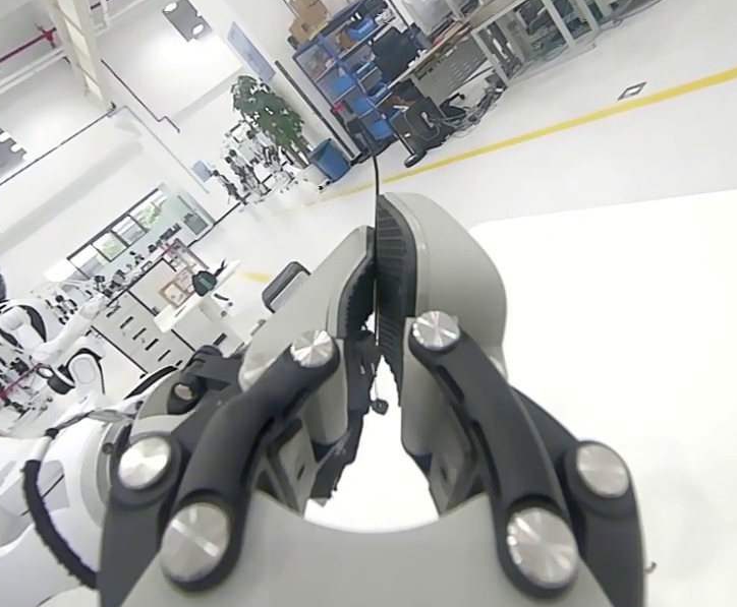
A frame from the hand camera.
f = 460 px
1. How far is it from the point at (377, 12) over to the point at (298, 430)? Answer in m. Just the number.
4.950
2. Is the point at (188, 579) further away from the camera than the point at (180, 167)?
No.
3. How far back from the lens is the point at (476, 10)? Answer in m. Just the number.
3.483
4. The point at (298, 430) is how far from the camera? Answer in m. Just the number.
0.095
